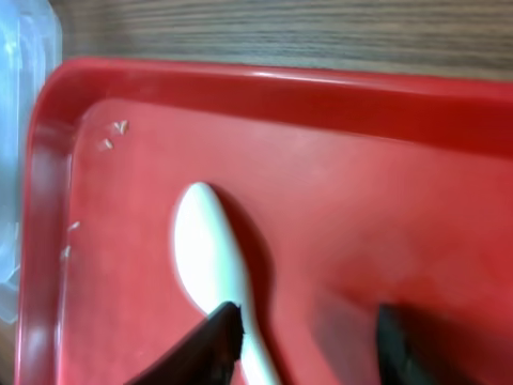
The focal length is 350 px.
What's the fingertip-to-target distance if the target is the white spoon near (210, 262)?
Approximately 4.5cm
